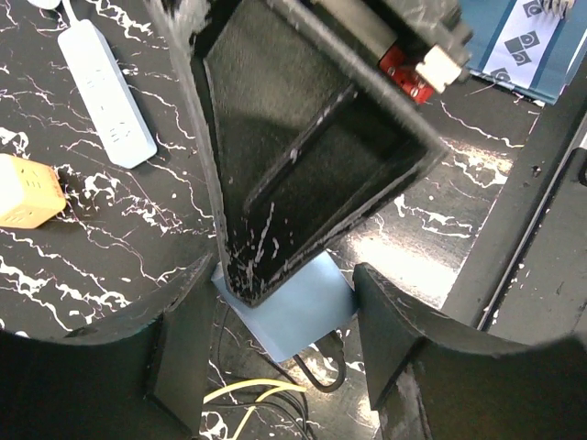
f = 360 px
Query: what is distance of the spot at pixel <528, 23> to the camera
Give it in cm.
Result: I'd say 34.9cm.
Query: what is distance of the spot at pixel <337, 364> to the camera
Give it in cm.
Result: I'd say 33.7cm.
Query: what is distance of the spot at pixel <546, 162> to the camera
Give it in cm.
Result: I'd say 34.1cm.
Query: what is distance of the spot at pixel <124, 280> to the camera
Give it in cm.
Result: I'd say 37.8cm.
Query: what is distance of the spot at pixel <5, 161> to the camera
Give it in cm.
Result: I'd say 34.7cm.
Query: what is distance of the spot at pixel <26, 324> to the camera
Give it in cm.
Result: I'd say 38.8cm.
